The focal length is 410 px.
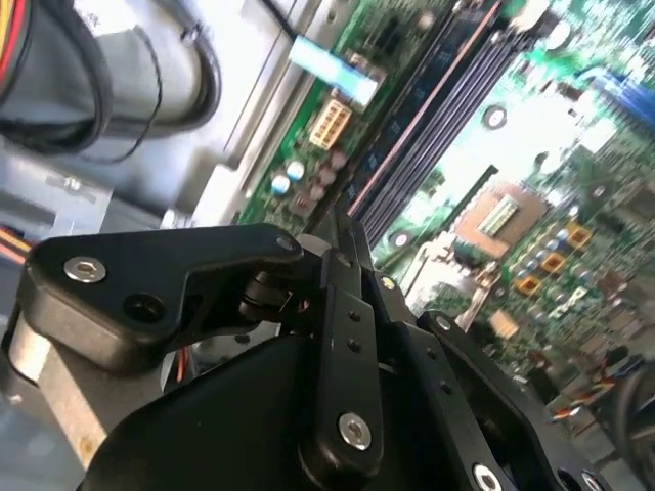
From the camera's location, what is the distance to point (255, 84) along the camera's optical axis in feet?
0.607

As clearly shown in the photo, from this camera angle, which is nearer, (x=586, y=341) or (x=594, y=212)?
(x=594, y=212)

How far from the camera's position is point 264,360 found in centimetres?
7.8

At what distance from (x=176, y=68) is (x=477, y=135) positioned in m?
0.142

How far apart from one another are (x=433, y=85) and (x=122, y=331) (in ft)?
0.424

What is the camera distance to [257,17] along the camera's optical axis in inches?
6.75

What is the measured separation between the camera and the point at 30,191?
0.479 feet

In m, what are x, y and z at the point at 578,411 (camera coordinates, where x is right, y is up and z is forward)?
(0.154, -0.102, 0.245)

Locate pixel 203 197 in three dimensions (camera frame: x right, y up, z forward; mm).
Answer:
(-62, 23, 202)

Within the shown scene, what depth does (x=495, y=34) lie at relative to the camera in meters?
0.162

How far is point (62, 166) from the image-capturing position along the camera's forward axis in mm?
144

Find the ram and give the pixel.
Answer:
[429, 102]

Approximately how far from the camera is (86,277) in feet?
0.221

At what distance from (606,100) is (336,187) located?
0.132 meters

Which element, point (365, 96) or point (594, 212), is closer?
point (365, 96)

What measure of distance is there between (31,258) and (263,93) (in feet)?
0.469

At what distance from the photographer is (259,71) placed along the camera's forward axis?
0.182 m

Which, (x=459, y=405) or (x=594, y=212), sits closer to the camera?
(x=459, y=405)
